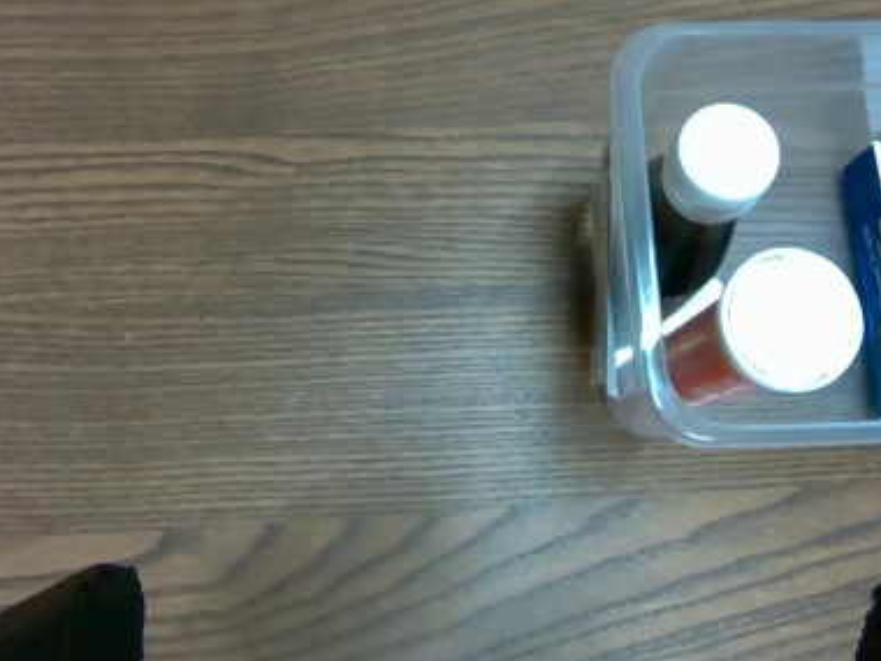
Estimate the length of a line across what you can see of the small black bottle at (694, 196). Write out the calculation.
Physical span ≈ 2.9 cm
Opposite edges: (650, 169), (733, 220)
Span in the image = sqrt((733 - 650)^2 + (220 - 169)^2) = 97 px
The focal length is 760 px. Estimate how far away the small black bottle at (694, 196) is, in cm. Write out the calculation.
Distance from the camera = focal length * physical span / span in the image = 760 * 2.9 / 97 = 22.7 cm
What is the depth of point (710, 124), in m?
0.210
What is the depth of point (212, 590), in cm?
28.1
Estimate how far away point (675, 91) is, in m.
0.258
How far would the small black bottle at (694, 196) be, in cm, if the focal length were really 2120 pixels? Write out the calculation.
Distance from the camera = focal length * physical span / span in the image = 2120 * 2.9 / 97 = 63.4 cm
